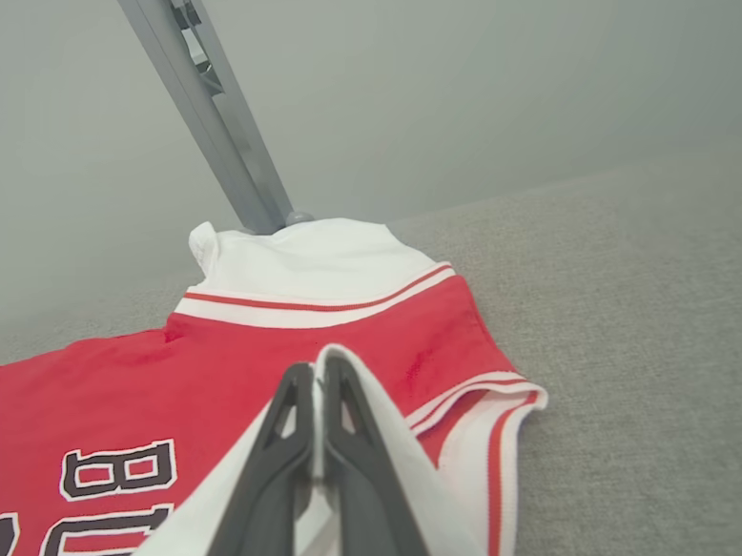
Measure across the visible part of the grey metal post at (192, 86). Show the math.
Real size ≈ 7.5 cm
Edges: (171, 98), (229, 66)
Size in pixels = √((229 - 171)² + (98 - 66)²) = 66 px
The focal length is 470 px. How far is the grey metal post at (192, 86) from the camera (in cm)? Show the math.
Depth = focal length · real size / size in pixels = 470 · 7.5 / 66 = 53.4 cm
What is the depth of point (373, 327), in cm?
21.9
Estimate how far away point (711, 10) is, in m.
0.404
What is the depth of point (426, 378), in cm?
18.9
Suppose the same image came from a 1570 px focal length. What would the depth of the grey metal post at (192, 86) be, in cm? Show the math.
Depth = focal length · real size / size in pixels = 1570 · 7.5 / 66 = 178.4 cm
